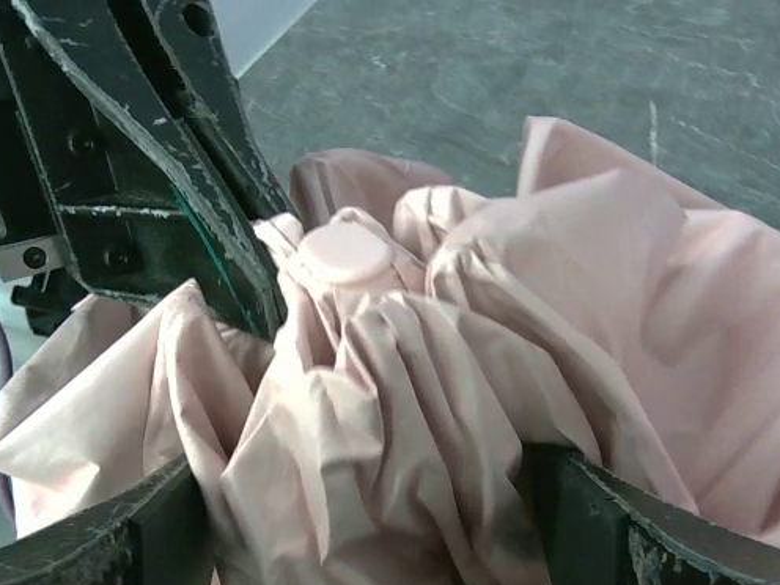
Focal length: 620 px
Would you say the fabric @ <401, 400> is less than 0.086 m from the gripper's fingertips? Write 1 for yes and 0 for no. 1
